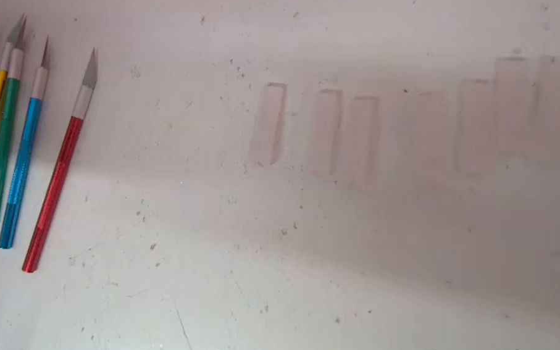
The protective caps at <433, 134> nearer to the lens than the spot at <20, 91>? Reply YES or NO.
YES.

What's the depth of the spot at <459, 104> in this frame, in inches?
8.3in.

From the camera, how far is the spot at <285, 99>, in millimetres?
228mm.

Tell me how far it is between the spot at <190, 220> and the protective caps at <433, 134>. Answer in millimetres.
132mm.

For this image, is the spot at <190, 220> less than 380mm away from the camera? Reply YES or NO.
YES.

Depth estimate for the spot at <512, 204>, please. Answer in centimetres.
20.3cm.

